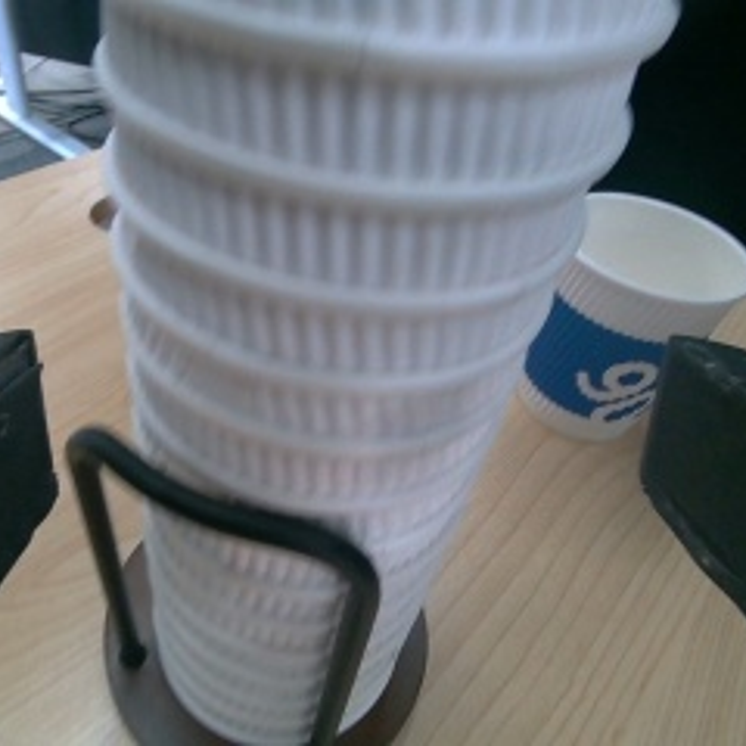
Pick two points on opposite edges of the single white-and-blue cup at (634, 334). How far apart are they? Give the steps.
True size ≈ 10.9 cm
Edge pixels: (592, 439), (686, 208)
Size in the image = √((686 - 592)² + (439 - 208)²) = 249 px
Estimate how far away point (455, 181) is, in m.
0.076
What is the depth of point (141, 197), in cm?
9.1
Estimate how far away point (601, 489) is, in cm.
29.5
